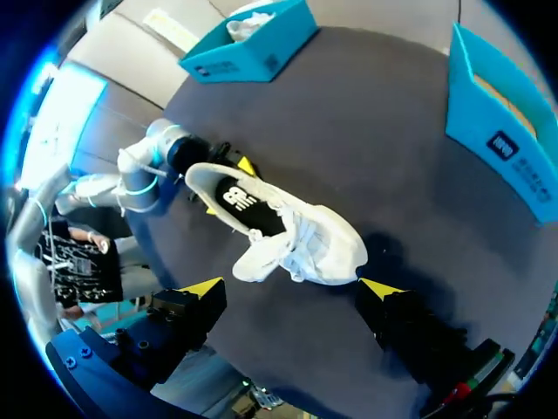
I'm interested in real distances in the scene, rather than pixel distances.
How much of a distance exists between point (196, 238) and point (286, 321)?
26.5cm

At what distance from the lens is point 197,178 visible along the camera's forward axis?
0.256m

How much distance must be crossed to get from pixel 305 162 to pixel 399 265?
231mm

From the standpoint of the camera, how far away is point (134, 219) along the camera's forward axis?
21.10 inches

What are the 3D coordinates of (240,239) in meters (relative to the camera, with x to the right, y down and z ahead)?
(-0.097, 0.047, 0.337)

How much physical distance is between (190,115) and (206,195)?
1.349 feet

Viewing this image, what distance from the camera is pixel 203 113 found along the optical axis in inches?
17.73

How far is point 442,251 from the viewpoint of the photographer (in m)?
0.212

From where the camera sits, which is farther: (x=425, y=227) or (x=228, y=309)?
(x=228, y=309)

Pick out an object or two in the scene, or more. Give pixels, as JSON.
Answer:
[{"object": "shoe", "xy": [293, 236]}]

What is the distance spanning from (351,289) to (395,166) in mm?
208

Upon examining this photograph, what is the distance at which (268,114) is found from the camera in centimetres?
35.6

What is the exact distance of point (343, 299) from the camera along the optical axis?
259 millimetres

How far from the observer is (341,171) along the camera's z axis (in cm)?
28.7

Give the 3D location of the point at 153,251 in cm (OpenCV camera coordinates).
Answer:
(-43.2, 11.7, 45.0)

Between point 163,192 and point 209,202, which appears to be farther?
point 163,192

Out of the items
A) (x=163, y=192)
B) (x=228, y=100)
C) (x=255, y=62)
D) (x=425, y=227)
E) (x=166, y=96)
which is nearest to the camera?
(x=425, y=227)

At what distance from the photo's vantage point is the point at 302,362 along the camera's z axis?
10.32 inches
